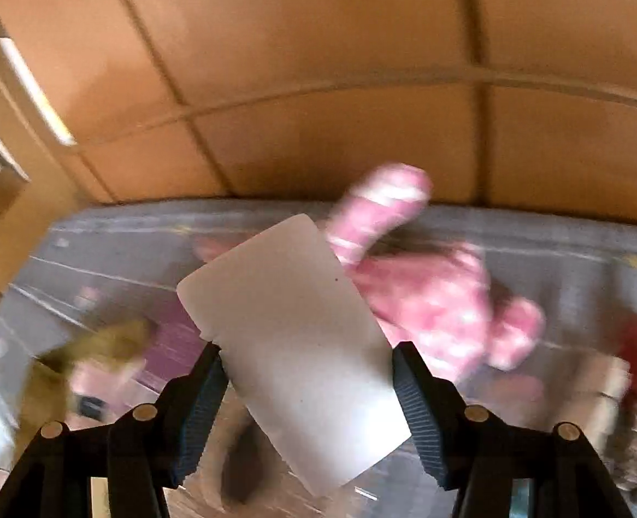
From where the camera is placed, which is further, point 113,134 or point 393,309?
point 113,134

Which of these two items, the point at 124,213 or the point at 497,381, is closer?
the point at 497,381

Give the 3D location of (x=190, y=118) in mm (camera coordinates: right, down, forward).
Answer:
(-188, -207, 440)

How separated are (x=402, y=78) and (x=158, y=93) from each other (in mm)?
347

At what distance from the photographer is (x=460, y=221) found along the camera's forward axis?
0.36m

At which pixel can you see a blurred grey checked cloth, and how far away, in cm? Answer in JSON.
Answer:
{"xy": [563, 247], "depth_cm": 29.8}

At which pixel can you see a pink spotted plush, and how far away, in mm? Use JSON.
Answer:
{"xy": [432, 296], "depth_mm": 198}

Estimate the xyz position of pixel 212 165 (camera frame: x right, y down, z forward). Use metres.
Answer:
(-0.170, -0.150, 0.510)

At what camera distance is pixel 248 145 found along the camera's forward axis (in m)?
0.45

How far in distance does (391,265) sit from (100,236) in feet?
2.11

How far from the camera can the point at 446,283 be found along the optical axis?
0.20m

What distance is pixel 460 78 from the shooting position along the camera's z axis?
11.11 inches

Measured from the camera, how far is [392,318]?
0.666 ft

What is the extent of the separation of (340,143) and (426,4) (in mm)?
205

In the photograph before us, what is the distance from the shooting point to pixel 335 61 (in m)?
0.31

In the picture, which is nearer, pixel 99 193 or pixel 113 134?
pixel 113 134

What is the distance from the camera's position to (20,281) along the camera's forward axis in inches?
25.64

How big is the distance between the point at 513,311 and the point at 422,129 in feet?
0.72

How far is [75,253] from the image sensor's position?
607mm
